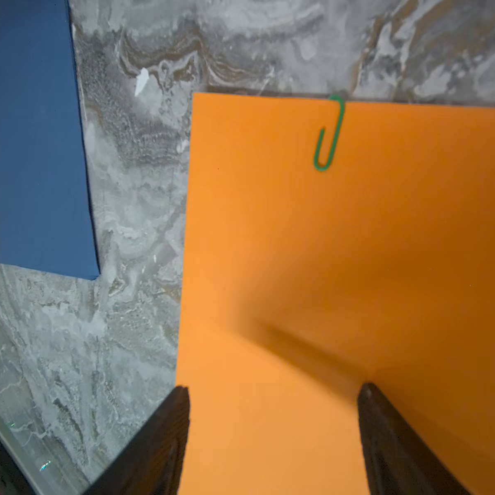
> How much does the wrist need to advance for the fingertips to be even with the orange sheet located at x=432, y=240? A rough figure will do. Use a full sentence.
Counting only the direction the gripper points, the orange sheet located at x=432, y=240 is ahead of the jaw tips by 1 cm.
> Measure the sideways offset of the orange sheet located at x=432, y=240 from the jaws. A rough figure will do. Use a full sentence.
In the left-right direction, the orange sheet located at x=432, y=240 is displaced from the claw by 4 cm right.
> Tell me how much farther the gripper must advance to line up with the green paperclip located at x=329, y=133. A rough figure will do. Use a full sentence.
Counting only the direction the gripper points, the green paperclip located at x=329, y=133 is ahead of the jaw tips by 3 cm.
> Which way should you move, and how far in each direction, so you point directly at the green paperclip located at x=329, y=133? A rough figure will do. Use a full sentence.
Aligning the claw with the green paperclip located at x=329, y=133 in the end effector's frame takes 2 cm right and 8 cm up.
